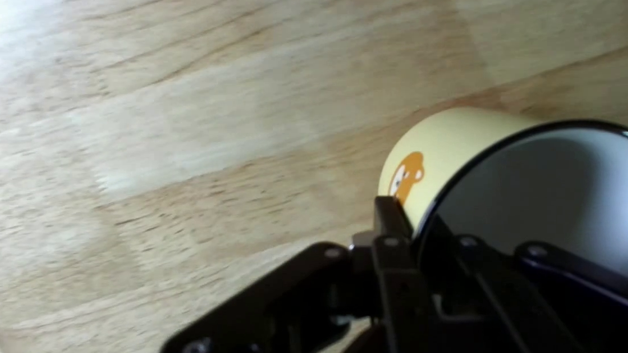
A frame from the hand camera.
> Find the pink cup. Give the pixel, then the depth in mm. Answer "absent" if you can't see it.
absent
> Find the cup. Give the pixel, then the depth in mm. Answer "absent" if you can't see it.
<465, 140>, 143 millimetres
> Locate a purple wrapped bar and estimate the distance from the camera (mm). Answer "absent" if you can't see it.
absent
